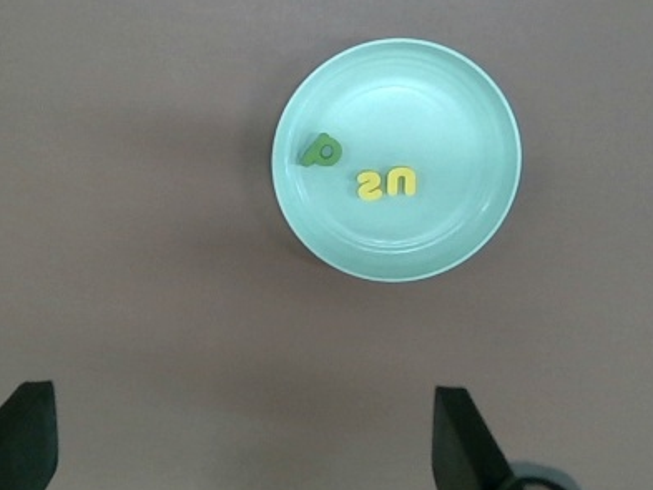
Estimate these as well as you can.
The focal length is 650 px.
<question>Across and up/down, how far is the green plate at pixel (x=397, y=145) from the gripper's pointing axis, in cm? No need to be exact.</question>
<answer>10 centimeters right, then 4 centimeters up</answer>
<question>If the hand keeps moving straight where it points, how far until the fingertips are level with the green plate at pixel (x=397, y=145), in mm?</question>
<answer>371 millimeters</answer>
